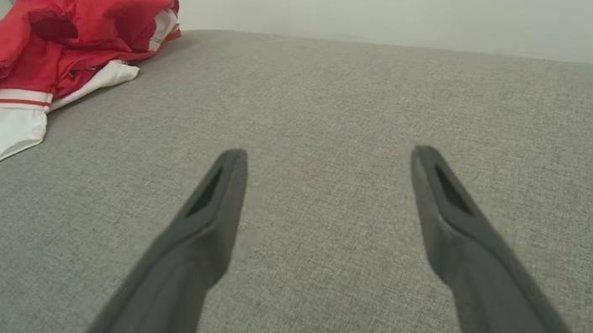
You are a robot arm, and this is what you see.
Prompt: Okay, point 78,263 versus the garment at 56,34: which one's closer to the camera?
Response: point 78,263

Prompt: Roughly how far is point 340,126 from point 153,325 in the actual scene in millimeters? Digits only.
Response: 229

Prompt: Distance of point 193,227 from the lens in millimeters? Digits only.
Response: 85

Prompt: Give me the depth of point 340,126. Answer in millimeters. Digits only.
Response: 286

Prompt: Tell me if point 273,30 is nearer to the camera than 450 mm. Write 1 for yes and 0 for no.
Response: 0

